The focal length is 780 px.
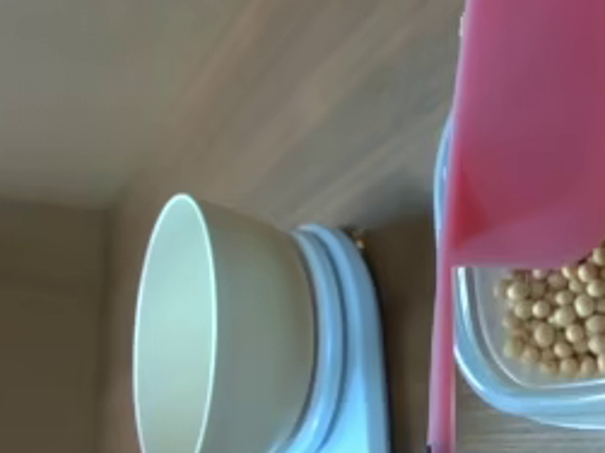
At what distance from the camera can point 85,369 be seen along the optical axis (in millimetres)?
1220

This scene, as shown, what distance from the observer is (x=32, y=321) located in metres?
1.214

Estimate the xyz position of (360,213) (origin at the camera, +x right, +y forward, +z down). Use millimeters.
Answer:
(38, 487, -8)

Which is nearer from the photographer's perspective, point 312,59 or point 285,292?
point 285,292

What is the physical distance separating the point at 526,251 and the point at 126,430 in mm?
954

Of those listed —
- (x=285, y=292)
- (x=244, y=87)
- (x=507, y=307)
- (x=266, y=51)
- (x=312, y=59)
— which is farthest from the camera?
(x=244, y=87)

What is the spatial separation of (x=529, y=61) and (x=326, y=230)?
1.168ft

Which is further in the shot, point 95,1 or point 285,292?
point 95,1

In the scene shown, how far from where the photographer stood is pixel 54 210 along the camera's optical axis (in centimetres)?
125.8

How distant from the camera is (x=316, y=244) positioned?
0.463 metres

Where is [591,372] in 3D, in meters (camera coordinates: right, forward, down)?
(0.089, 0.231, 0.045)

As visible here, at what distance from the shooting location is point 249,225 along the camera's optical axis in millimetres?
445

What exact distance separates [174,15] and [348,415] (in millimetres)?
466

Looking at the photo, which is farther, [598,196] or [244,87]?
[244,87]

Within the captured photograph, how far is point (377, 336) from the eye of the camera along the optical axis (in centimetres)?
43.5

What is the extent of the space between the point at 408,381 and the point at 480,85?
313mm

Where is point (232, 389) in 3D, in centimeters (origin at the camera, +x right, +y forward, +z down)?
(-3.2, 39.7, 7.9)

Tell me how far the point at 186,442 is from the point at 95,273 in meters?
0.792

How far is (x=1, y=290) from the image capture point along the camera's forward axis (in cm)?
120.9

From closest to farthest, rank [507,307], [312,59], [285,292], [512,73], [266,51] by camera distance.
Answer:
[512,73]
[507,307]
[285,292]
[312,59]
[266,51]

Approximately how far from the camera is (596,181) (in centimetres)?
12.8

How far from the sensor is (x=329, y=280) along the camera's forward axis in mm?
443

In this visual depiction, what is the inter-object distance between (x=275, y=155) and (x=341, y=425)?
0.847 feet
